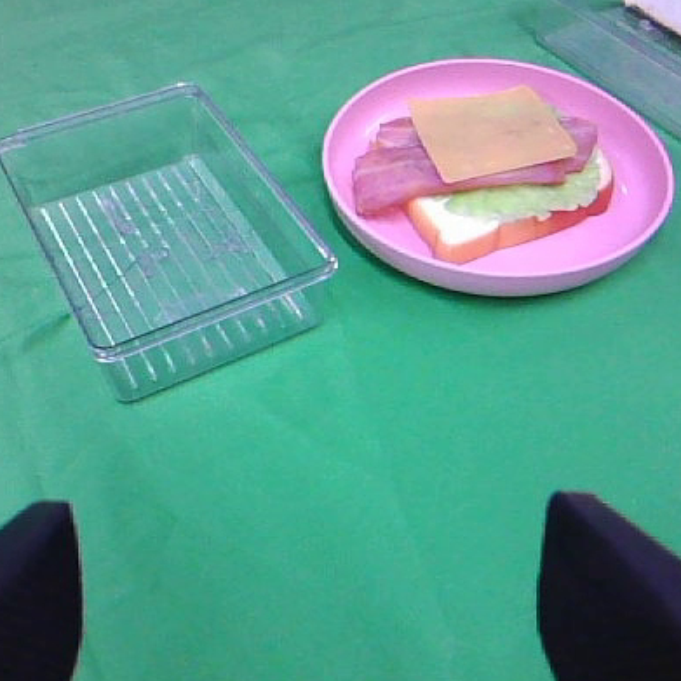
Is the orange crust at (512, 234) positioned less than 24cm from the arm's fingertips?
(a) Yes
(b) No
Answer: b
